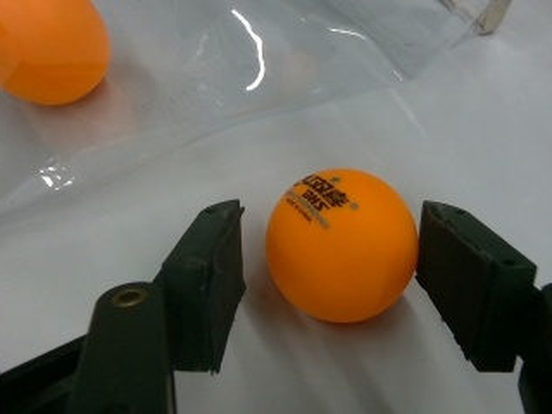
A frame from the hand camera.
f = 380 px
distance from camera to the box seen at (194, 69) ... 5.9 inches
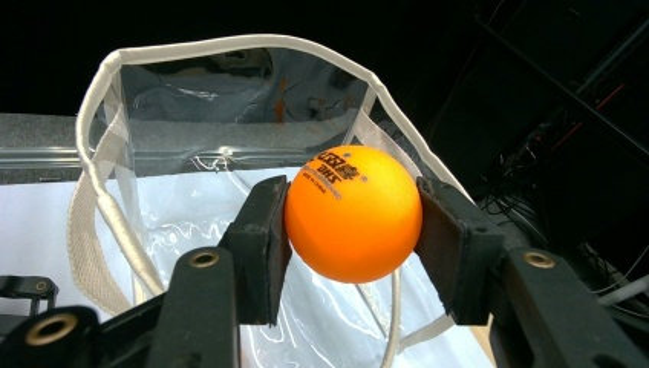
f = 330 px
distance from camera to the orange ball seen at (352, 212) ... 2.8 inches
